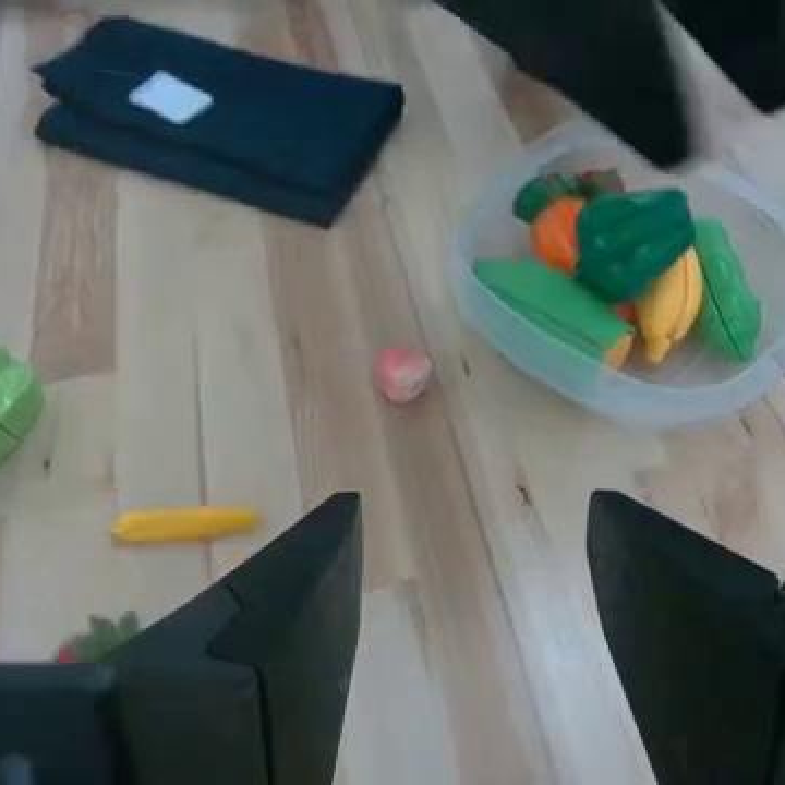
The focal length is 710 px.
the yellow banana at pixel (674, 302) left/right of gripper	Right.
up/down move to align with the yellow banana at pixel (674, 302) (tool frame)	0.022 m down.
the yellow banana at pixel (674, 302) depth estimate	0.345 m.
